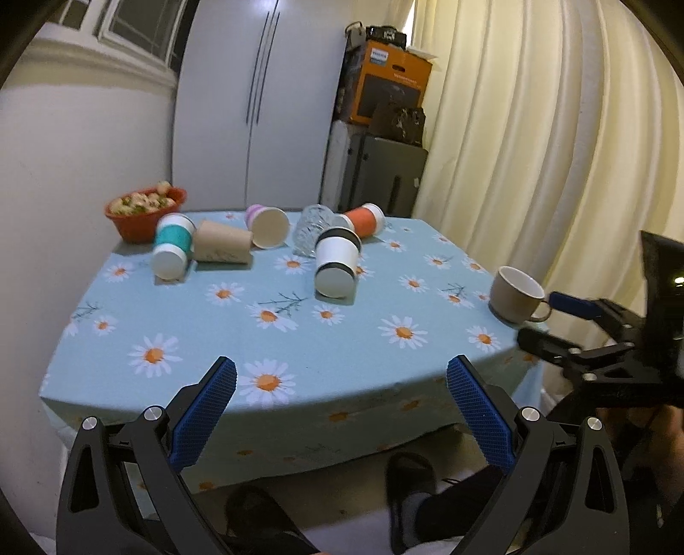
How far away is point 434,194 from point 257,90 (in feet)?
3.957

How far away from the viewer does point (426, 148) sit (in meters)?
1.287

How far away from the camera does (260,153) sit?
1443mm

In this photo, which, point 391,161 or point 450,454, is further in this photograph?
point 391,161

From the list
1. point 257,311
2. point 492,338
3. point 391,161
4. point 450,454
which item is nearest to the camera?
point 257,311

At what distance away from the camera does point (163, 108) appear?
0.948 m

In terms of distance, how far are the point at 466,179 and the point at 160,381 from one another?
1321 mm

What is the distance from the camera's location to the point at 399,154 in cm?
121.5

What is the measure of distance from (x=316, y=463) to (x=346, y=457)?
5.4 centimetres

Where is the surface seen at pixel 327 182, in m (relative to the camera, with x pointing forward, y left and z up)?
(1.660, 0.102, 0.680)

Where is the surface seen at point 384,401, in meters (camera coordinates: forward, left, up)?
(0.275, -0.047, -0.131)

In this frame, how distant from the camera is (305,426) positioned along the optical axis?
253 mm

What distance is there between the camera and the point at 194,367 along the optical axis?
0.229m

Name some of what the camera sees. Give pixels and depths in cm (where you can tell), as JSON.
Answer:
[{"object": "white cabinet", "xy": [257, 107], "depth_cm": 125.7}, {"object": "curtain", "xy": [535, 150], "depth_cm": 71.7}, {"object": "clear glass", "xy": [312, 229]}, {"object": "daisy tablecloth", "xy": [342, 354], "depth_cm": 28.6}, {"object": "beige mug", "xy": [515, 299], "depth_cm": 36.2}]

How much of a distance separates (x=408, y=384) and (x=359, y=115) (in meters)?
1.435

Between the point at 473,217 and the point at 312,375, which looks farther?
the point at 473,217

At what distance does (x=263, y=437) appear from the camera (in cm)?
24.0

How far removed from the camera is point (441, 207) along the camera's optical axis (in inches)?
50.21
